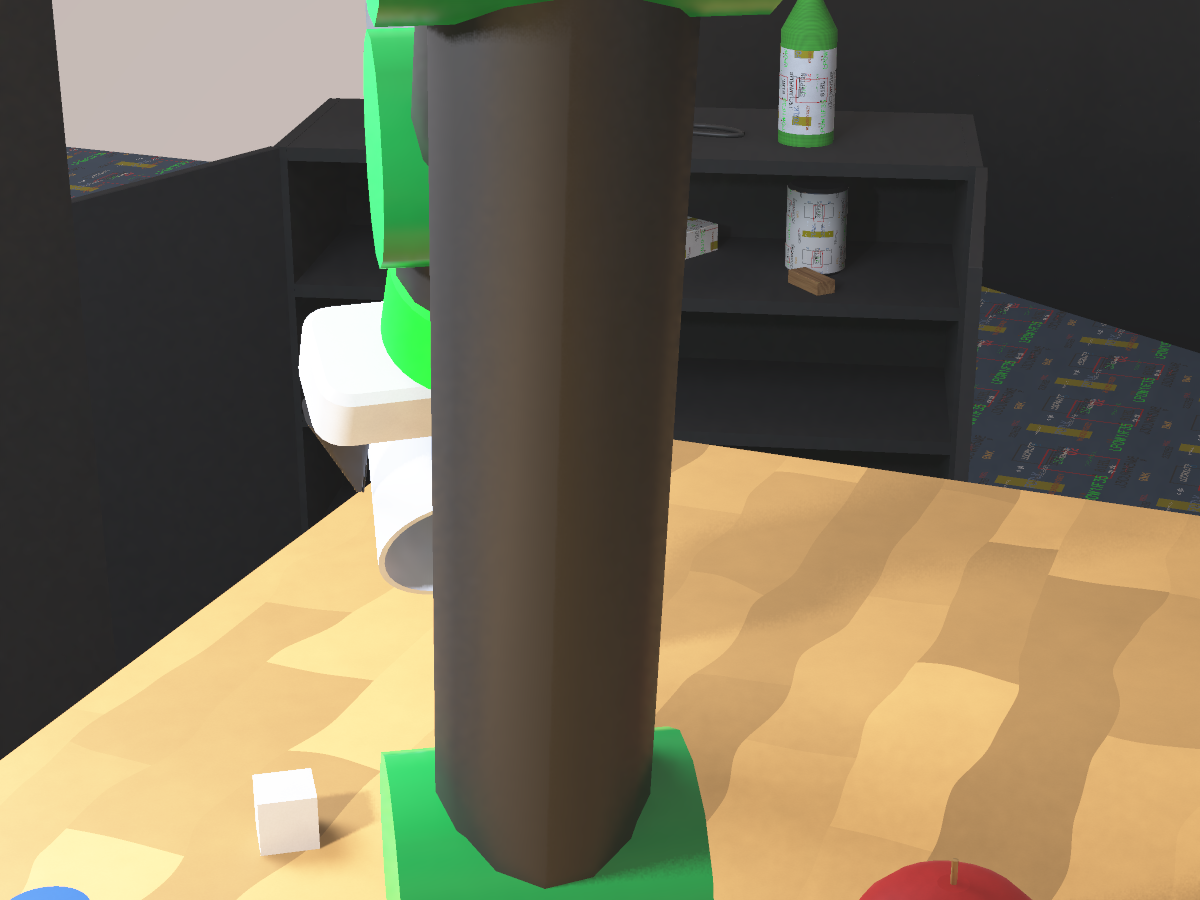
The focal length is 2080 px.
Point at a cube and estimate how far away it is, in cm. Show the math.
Position in the image: (286, 811)
Opposite edges: (281, 772), (291, 851)
Size in pixels = √((291 - 281)² + (851 - 772)²) = 80 px
Actual size ≈ 3.6 cm
Distance = focal length · actual size / size in pixels = 2080 · 3.6 / 80 = 93.6 cm
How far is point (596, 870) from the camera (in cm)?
66.4
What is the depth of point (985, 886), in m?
0.78
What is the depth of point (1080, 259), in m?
4.63
